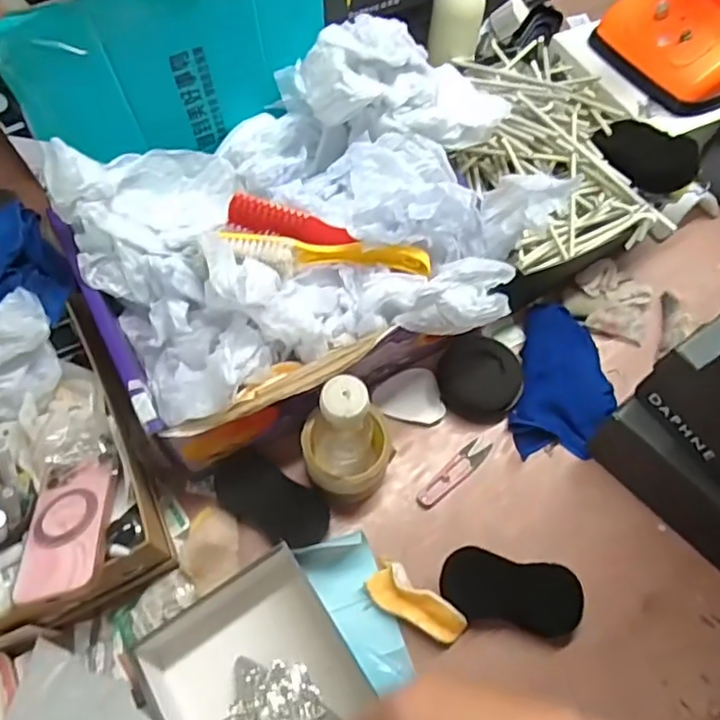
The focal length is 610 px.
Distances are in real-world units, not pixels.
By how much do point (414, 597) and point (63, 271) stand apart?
1.615 ft

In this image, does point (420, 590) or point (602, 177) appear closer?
point (420, 590)

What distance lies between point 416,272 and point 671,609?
414mm

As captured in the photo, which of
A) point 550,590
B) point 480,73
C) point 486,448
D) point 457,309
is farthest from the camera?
point 480,73

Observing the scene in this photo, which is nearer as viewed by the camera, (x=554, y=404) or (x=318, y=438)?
(x=318, y=438)

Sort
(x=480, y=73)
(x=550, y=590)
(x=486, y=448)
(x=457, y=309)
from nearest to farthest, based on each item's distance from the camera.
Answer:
(x=457, y=309) < (x=550, y=590) < (x=486, y=448) < (x=480, y=73)

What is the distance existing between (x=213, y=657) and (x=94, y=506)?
0.18 metres

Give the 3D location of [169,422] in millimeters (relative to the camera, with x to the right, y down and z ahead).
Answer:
(-169, 55, 531)

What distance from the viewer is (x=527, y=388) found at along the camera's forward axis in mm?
707

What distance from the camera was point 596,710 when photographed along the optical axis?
0.58m

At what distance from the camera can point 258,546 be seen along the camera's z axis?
2.033 ft

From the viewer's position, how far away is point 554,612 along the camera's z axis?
0.60 metres

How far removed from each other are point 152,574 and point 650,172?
2.281 ft

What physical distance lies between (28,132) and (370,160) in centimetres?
32.9

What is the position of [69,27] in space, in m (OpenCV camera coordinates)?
(-0.242, -0.278, 0.487)

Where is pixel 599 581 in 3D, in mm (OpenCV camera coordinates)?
(237, 220, 627)

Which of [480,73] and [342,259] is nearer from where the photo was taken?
[342,259]

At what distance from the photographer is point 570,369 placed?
703 millimetres

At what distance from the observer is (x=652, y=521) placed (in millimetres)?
649

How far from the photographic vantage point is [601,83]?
788 mm

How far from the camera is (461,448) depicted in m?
0.68

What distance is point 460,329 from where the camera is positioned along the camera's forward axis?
0.56 m

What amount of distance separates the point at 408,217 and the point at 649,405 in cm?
29.0
